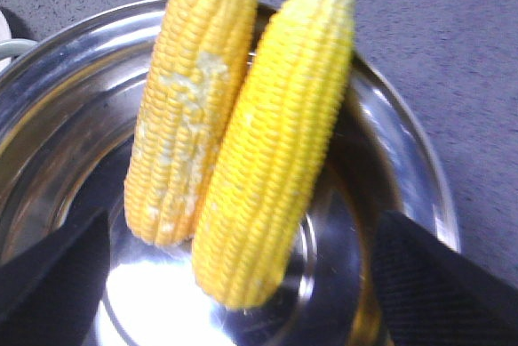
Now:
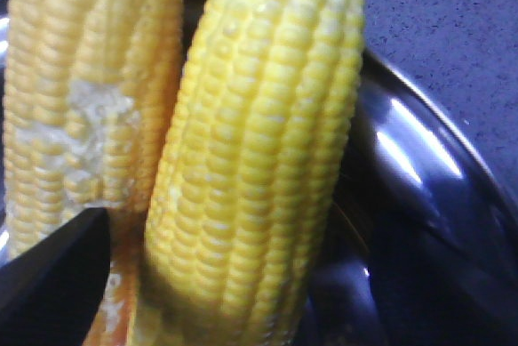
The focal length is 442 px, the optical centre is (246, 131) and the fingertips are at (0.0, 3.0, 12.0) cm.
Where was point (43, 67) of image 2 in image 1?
[185, 42]
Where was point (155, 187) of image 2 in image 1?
[233, 118]
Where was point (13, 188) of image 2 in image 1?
[151, 112]
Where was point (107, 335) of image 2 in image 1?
[186, 217]
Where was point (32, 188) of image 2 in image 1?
[164, 112]
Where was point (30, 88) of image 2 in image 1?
[175, 54]
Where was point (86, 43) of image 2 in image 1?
[210, 32]
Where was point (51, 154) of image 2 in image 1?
[180, 92]
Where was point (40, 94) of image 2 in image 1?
[180, 57]
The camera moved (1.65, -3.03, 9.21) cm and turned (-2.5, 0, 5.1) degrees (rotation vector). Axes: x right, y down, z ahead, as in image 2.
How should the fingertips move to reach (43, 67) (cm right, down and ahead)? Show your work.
In image 1: (185, 42)
Lens distortion: small
Without the rotation = (185, 42) rotated by (2.5, 0, -5.1) degrees = (176, 28)
Shift in x = 176 - 43 = 133 px
Pixels from centre = 176 - 246 = -70 px
Depth = (focal length × move right - pixels from centre × move ahead) / shift = (442 × 1.65 - (-70) × 9.21) / 133 = (729.3 - (-644.7)) / 133 = 1374 / 133 = 10.3 cm
Right of the camera = (x - centre x) × depth / focal length = (43 - 246) × 10.3 / 442 = -4.7 cm
Down from the camera = (y - centre y) × depth / focal length = (67 - 131) × 10.3 / 442 = -1.5 cm
Offset = (right, down, depth) - fingertips = (-4.7, -1.5, 10.3) - (0.0, 3.0, 12.0) = (-4.7, -4.5, -1.7) cm
Would the fingertips close on that exact spot? no
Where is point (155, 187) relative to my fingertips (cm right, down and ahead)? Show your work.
In image 1: (233, 118)
Lens distortion: small
Without the rotation = (233, 118) rotated by (2.5, 0, -5.1) degrees = (231, 100)
Shift in y = 100 - 187 = -87 px
Pixels from centre = 100 - 131 = -31 px
Depth = (focal length × move down - pixels from centre × move ahead) / shift = (442 × (-3.03) - (-31) × 9.21) / (-87) = (-1339.26 - (-285.51)) / (-87) = -1053.75 / (-87) = 12.1 cm
Right of the camera = (x - centre x) × depth / focal length = (155 - 246) × 12.1 / 442 = -2.5 cm
Down from the camera = (y - centre y) × depth / focal length = (187 - 131) × 12.1 / 442 = 1.5 cm
Offset = (right, down, depth) - fingertips = (-2.5, 1.5, 12.1) - (0.0, 3.0, 12.0) = (-2.5, -1.5, 0.1) cm
Would the fingertips close on that exact spot? maybe
